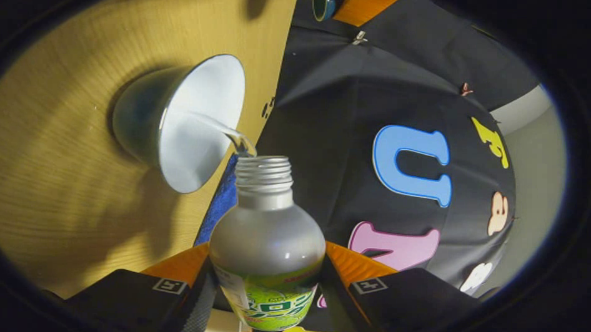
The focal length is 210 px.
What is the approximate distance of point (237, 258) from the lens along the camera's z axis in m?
0.076

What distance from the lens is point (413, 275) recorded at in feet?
0.223

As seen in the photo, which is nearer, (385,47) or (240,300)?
(240,300)

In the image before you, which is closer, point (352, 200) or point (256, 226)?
point (256, 226)

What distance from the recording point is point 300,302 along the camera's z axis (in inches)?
3.56

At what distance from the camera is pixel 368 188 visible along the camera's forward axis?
1.817 ft

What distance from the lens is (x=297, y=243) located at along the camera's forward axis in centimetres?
8.2

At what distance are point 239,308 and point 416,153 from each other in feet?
1.991

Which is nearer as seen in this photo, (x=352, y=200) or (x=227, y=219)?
(x=227, y=219)

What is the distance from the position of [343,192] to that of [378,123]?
25.4cm

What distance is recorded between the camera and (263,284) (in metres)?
0.075

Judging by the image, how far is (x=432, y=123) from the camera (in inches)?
19.46

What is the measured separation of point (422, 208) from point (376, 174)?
21.2 centimetres

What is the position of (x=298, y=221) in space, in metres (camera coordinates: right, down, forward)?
(0.002, 0.030, 0.089)

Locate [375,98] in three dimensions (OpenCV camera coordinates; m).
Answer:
(0.245, -0.224, 0.525)

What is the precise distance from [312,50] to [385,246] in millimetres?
719

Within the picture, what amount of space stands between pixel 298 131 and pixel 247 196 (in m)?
0.532

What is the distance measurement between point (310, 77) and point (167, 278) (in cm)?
64.8

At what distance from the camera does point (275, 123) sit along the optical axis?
0.612 metres

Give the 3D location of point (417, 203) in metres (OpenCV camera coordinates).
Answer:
(0.386, 0.129, 0.524)

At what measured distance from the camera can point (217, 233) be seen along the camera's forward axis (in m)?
0.087
